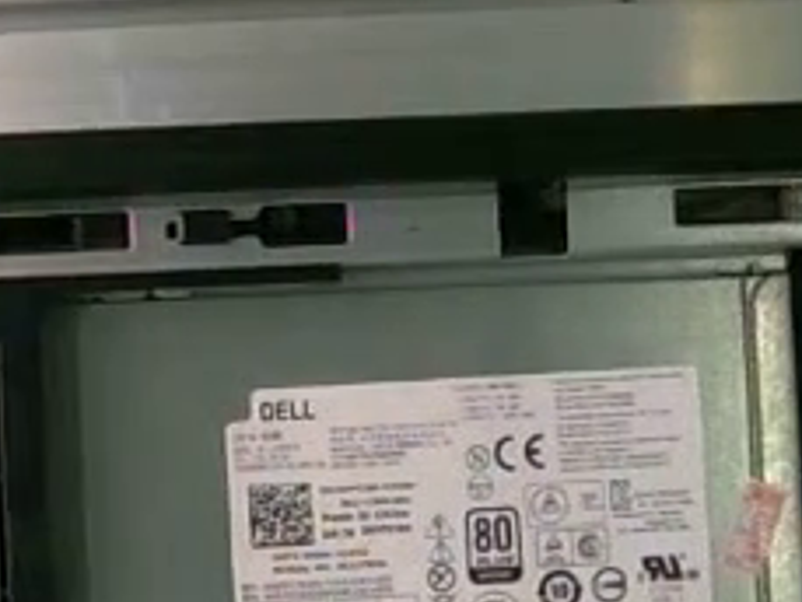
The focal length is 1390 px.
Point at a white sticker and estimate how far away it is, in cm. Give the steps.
Position in the image: (408, 519)
Endpoints: (231, 524), (703, 496)
Span in pixels = √((703 − 231)² + (524 − 496)²) = 473 px
Real span ≈ 7.6 cm
Distance from the camera = focal length × real span ÷ span in pixels = 1390 × 7.6 ÷ 473 = 22.3 cm
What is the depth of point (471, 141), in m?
0.21
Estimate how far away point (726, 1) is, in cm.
38.6
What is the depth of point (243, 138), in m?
0.21
